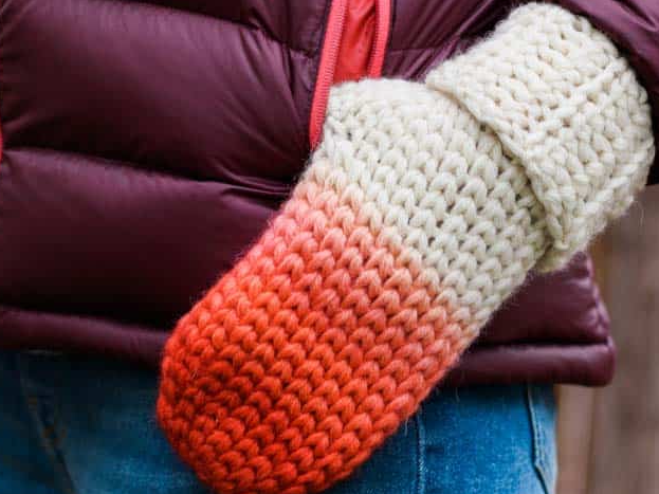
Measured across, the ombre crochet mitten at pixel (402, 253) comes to 0.100 metres.
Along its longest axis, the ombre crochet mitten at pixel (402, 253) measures 0.253 metres.
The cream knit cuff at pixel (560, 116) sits 0.926 metres from the camera.
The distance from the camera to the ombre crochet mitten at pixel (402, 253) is 0.915 metres.
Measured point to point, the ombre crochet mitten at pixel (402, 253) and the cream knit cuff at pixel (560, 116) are 0.090 metres apart.
